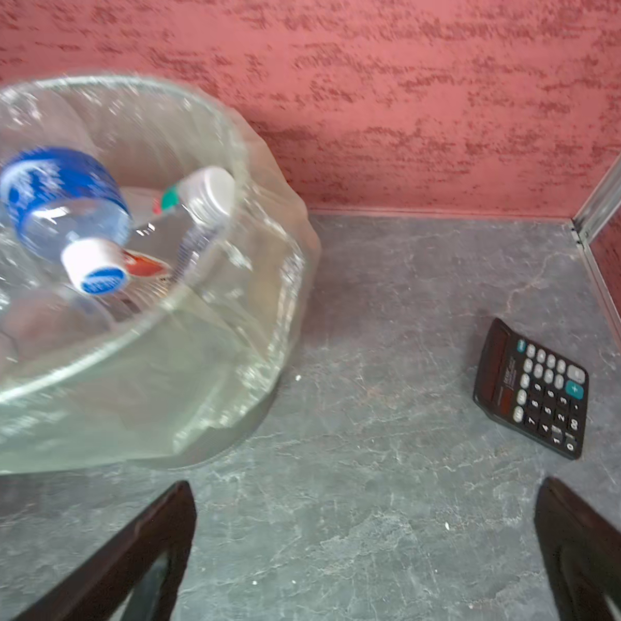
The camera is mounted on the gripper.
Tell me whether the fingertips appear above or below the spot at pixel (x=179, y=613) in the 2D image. above
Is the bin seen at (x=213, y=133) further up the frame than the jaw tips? yes
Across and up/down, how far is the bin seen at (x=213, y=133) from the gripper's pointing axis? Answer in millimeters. left 119 mm and up 78 mm
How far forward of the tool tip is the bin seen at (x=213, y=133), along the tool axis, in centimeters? 23.9 cm
